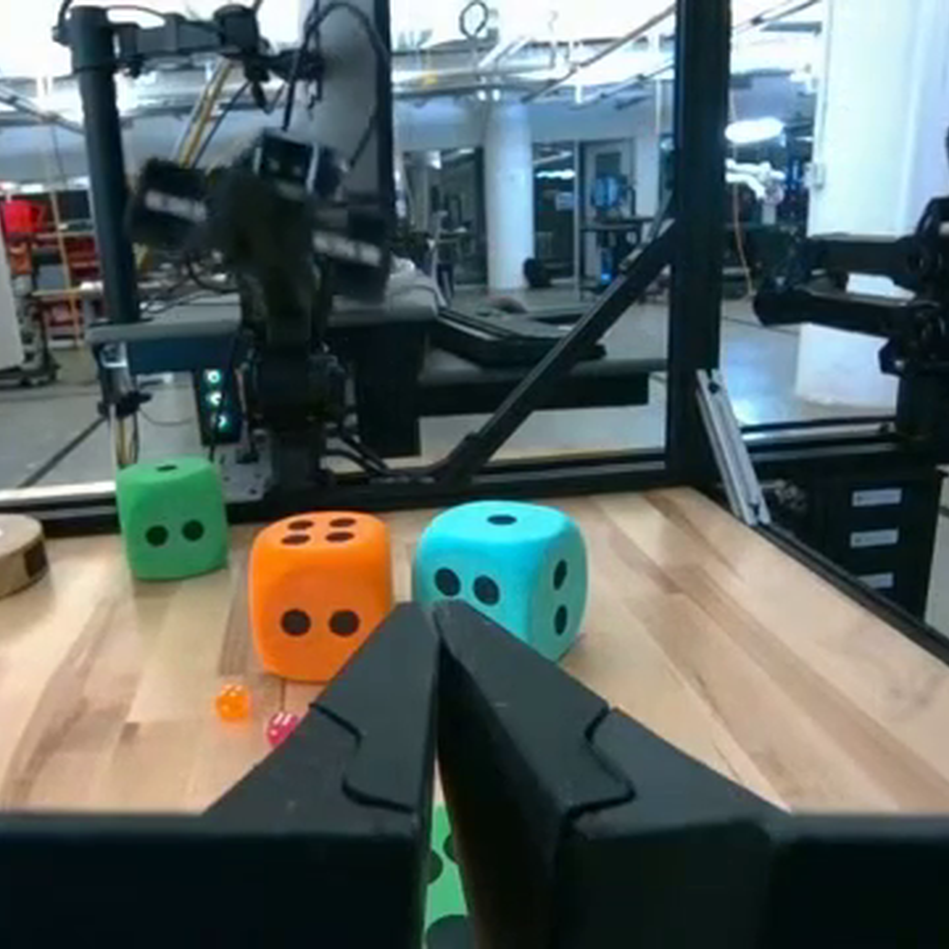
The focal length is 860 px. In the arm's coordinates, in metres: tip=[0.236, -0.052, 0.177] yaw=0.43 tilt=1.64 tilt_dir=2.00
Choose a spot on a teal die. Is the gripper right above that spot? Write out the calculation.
Teal die: at (502, 557)
Going straight down, the gripper lands: below the picture
Gap right in the picture ~ 0.059 m
Gap up in the picture ~ 0.338 m
Picture right, in the arm's axes = (cos(yaw), sin(yaw)) = (cos(0.43), sin(0.43)) = (0.909, 0.417)
Picture up, in the arm's axes = (-sin(yaw), cos(yaw)) = (-0.417, 0.909)
Move = gap right * picture right + gap up * picture up = 0.059 * (0.909, 0.417) + 0.338 * (-0.417, 0.909) = (-0.087, 0.332) m
Target = tip + move = (0.236, -0.052) + (-0.087, 0.332) = (0.149, 0.280) m
Length of the move = sqrt((-0.087)**2 + 0.332**2) = 0.343 m
Lined up (within 0.02 m)? 0.343 >= 0.02, so no
